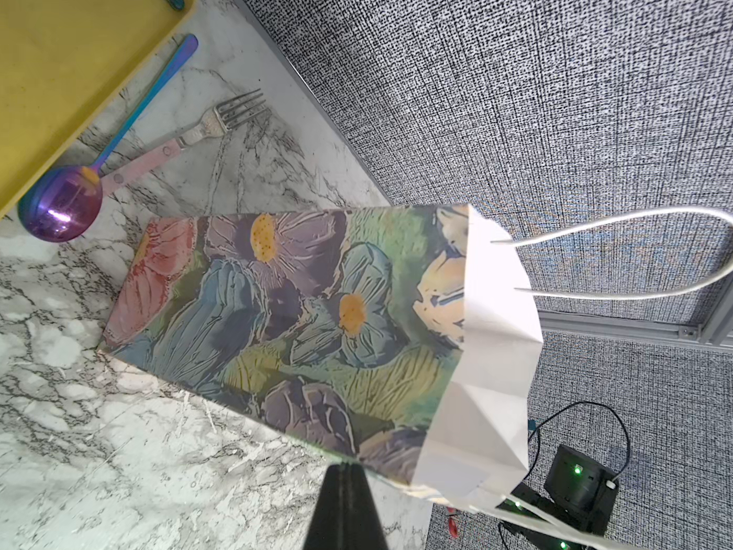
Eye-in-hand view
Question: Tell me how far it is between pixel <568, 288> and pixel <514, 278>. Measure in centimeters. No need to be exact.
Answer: Approximately 66 centimeters.

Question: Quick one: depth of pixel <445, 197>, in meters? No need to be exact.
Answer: I'd say 0.63 meters.

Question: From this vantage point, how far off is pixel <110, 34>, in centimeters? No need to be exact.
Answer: It's roughly 25 centimeters from the lens.

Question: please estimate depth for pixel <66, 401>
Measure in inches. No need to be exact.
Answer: 9 inches from the camera.

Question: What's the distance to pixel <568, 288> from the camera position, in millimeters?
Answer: Maybe 790 millimeters.

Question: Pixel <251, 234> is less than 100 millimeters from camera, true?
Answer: nope

